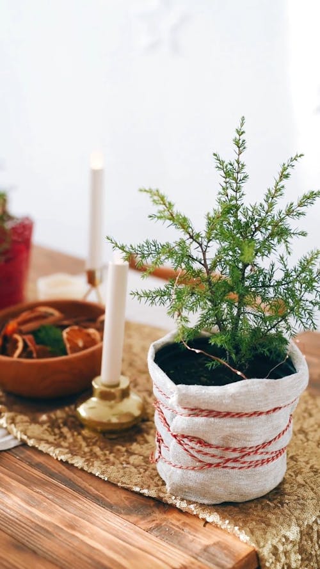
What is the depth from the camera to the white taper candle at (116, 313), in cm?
83.2
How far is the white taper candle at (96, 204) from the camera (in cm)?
103.2
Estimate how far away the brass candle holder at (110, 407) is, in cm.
87.3
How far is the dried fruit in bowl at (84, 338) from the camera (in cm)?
94.5
